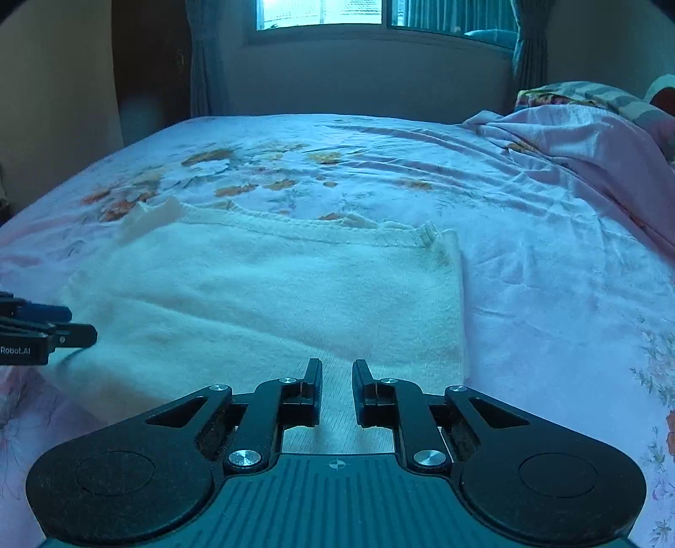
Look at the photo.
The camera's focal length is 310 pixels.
Q: Can the camera see the rumpled pink blanket right now?
A: Yes
Q: Point to the wide bed, then give the depth in cm.
A: column 527, row 295, 25.0 cm
